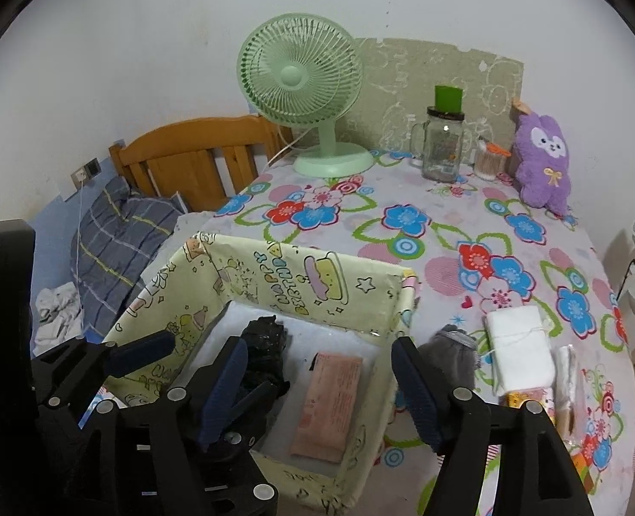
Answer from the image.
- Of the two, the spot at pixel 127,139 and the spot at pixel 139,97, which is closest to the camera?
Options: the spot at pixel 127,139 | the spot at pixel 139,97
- the spot at pixel 139,97
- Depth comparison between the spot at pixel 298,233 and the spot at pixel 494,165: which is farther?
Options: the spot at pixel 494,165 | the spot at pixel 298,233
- the spot at pixel 494,165
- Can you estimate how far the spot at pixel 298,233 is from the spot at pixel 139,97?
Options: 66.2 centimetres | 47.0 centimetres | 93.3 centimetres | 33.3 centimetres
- 93.3 centimetres
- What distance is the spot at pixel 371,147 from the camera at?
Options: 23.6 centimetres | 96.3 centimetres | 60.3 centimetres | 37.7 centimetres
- 60.3 centimetres
